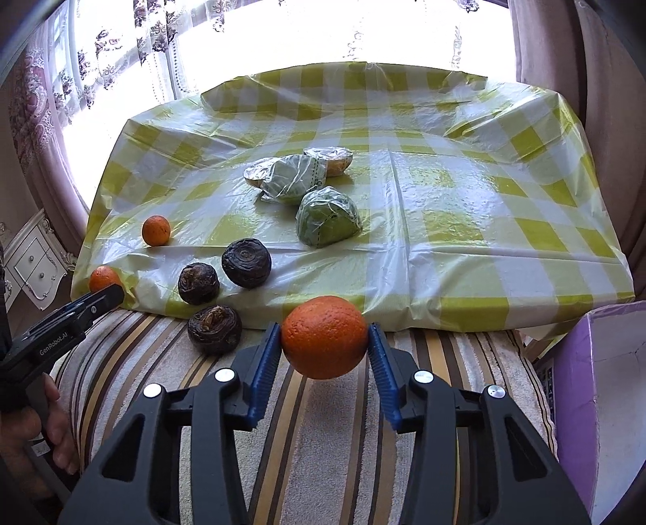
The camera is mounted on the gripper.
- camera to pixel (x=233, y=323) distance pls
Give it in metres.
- 0.163 m.
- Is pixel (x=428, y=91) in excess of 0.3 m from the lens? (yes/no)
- Yes.
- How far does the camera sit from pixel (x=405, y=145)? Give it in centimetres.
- 38.7 cm.
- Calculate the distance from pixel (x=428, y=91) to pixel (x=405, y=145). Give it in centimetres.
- 28.6 cm.
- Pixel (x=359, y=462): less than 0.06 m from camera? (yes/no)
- No.
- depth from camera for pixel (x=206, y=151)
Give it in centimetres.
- 44.0 cm.
